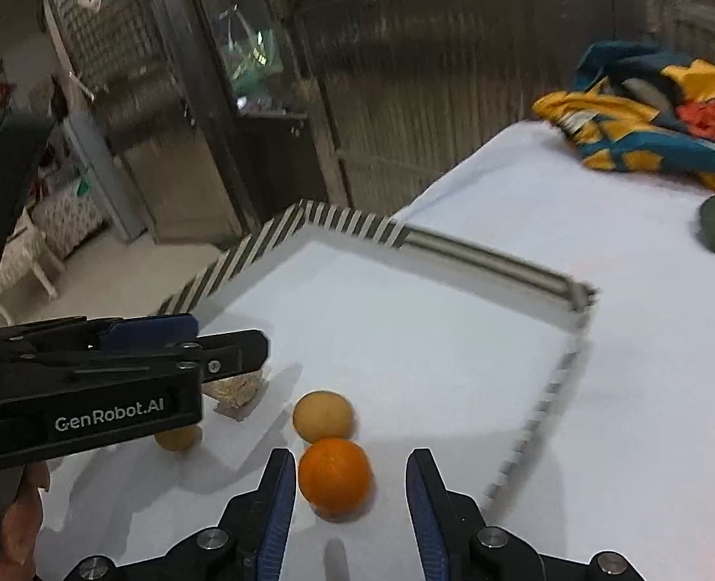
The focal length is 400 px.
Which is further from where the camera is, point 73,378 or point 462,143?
point 462,143

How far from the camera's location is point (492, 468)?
15.9cm

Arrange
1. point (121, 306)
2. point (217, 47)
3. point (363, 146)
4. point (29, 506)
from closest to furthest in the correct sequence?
point (29, 506) → point (363, 146) → point (217, 47) → point (121, 306)

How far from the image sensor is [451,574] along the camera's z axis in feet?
0.203

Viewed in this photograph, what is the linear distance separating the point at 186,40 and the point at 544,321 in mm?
1832

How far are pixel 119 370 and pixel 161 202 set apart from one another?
2.333 meters

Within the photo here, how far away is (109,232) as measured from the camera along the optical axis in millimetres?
2798

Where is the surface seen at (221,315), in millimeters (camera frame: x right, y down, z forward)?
(-98, 16, 279)

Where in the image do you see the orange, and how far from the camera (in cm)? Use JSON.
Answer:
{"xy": [334, 476], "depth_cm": 14.7}

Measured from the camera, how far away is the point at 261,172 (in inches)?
71.43

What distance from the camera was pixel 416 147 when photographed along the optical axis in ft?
2.932

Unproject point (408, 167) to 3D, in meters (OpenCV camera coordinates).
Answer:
(0.125, -0.305, 0.954)

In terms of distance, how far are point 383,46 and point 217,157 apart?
1.196 meters

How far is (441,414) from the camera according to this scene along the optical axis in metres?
0.186

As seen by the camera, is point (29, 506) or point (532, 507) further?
point (532, 507)

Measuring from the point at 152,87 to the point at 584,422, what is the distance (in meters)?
2.022

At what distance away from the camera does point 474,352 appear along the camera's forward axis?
0.211 meters

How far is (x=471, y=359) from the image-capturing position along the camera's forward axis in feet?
0.682
